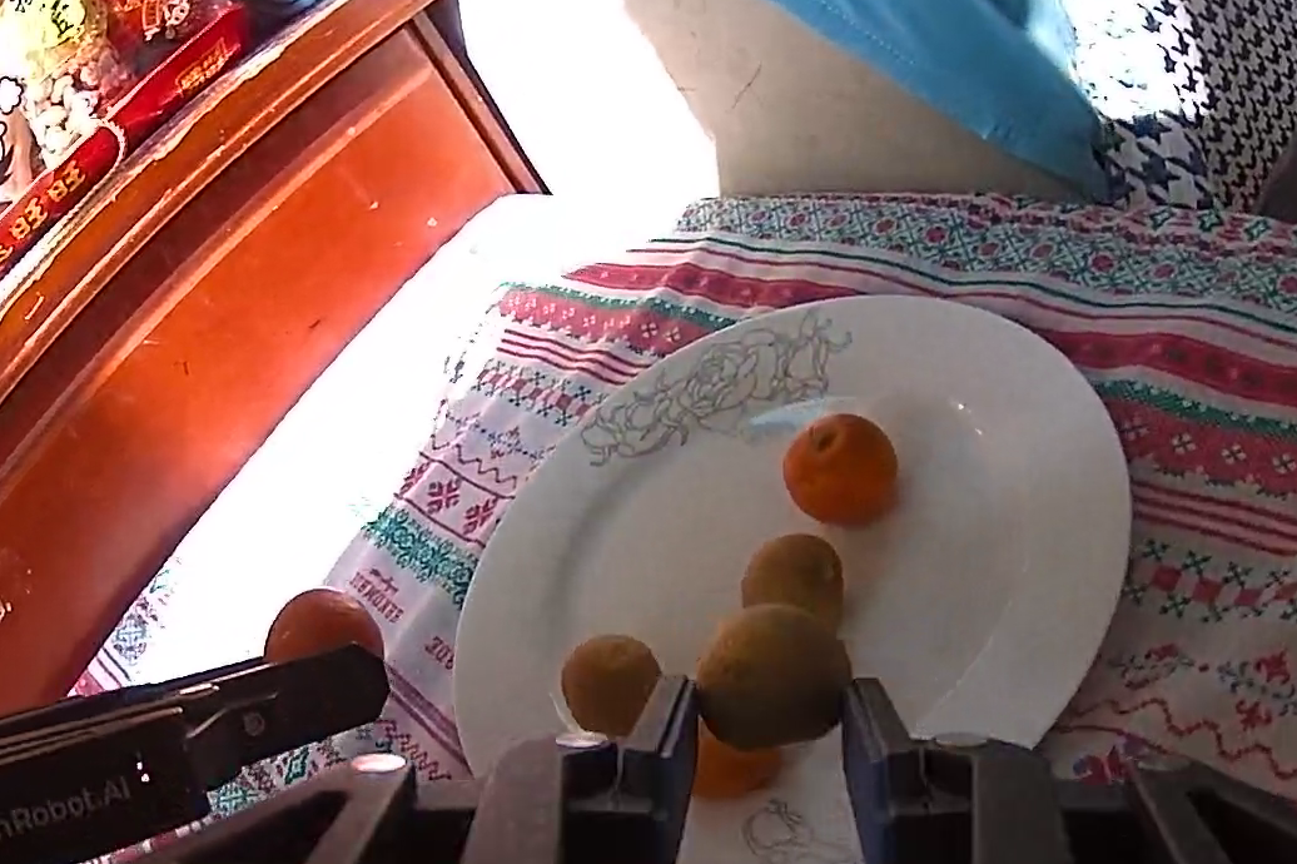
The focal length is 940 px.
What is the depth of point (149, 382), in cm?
38.4
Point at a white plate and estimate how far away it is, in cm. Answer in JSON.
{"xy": [980, 596], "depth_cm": 22.6}
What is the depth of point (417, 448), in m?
0.389
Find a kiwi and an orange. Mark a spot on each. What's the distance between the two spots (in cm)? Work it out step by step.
Kiwi: pixel (773, 675), depth ≈ 14.2 cm
Orange: pixel (841, 466), depth ≈ 24.7 cm
Offset across the image ≈ 3.9 cm
Depth offset = 24.7 − 14.2 = 10.5 cm
Total distance = √(offset across the image² + depth offset²) = √(3.9² + 10.5²) = 11.2 cm
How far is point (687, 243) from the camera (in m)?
0.391
